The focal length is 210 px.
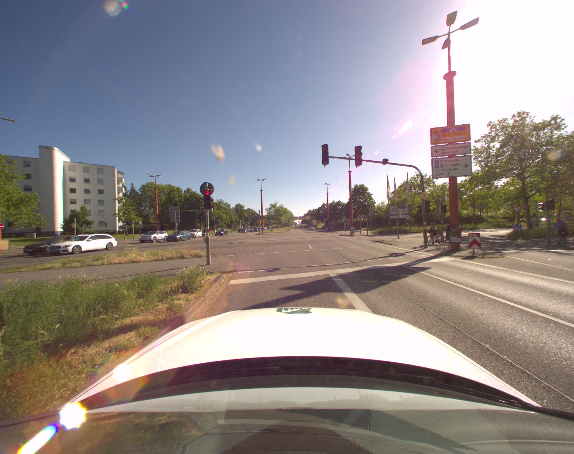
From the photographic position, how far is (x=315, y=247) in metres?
15.4

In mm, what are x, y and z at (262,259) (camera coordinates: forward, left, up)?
(10376, 1358, -1615)

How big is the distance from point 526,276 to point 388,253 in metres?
5.99

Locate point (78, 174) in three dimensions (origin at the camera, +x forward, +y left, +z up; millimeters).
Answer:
(54597, 54005, 12807)

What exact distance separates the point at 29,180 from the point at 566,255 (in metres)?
84.7

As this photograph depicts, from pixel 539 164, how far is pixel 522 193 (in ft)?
12.0

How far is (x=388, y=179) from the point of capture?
37.4 m

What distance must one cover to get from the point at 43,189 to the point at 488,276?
7517 centimetres

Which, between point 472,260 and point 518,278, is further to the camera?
point 472,260

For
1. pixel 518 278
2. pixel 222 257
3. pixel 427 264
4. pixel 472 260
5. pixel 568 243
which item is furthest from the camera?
pixel 568 243

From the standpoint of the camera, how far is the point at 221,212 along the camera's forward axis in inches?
3137

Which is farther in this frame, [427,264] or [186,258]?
[186,258]

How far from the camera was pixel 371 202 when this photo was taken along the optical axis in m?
69.6

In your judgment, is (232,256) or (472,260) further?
(232,256)

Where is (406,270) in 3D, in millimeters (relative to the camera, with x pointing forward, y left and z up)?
(7162, -3835, -1462)

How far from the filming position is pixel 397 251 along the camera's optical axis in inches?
505

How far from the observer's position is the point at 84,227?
45034 millimetres

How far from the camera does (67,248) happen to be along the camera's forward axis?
16242 mm

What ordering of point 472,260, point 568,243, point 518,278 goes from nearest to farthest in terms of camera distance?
point 518,278
point 472,260
point 568,243

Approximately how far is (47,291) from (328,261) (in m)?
8.04

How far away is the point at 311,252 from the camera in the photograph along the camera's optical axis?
42.0 feet

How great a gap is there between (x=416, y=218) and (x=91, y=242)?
82.2 m

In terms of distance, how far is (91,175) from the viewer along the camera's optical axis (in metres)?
55.8
